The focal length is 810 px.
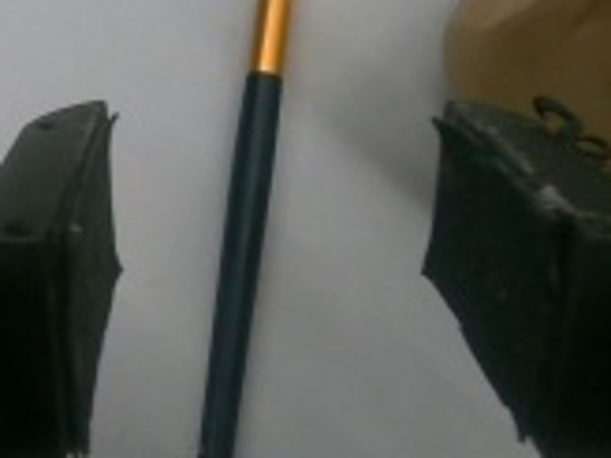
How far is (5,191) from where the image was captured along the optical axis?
80 mm

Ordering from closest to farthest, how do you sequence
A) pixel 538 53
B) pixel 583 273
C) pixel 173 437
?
pixel 583 273, pixel 538 53, pixel 173 437

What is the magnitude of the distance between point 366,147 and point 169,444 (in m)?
0.070

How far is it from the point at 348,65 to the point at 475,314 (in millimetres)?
84

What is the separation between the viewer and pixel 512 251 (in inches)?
3.45

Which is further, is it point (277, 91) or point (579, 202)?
point (277, 91)

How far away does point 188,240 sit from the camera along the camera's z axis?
0.158 meters

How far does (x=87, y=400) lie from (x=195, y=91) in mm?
93

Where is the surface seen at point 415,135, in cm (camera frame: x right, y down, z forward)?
(2.2, -1.9, 16.7)

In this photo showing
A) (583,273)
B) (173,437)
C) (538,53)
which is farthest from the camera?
(173,437)

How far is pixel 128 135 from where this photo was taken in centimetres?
16.1

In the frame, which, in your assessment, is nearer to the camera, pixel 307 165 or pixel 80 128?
pixel 80 128

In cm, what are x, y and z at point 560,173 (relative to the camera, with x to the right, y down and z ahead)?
(2.6, -0.6, 8.8)

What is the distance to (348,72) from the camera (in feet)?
0.550

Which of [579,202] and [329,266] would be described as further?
[329,266]

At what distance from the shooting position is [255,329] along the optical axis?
0.515 feet

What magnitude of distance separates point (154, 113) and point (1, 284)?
0.094m

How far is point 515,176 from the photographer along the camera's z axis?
8.8 centimetres

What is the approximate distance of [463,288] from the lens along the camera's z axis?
0.100 meters

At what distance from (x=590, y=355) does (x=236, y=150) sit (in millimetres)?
94

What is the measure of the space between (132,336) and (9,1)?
0.246ft

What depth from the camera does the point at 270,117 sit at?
0.529ft

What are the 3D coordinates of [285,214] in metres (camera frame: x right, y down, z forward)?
(-0.005, -0.003, 0.161)
